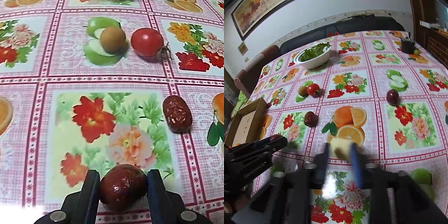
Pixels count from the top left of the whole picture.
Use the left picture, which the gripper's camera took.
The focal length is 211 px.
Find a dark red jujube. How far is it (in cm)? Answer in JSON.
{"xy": [122, 187], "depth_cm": 10.5}
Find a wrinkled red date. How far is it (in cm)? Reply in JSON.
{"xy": [176, 114], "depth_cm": 16.1}
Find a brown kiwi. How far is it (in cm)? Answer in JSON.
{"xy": [112, 38], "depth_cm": 19.7}
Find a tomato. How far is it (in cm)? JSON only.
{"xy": [147, 43], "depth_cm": 19.2}
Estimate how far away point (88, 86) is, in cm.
18.4
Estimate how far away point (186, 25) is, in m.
0.256
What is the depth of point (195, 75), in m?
0.209
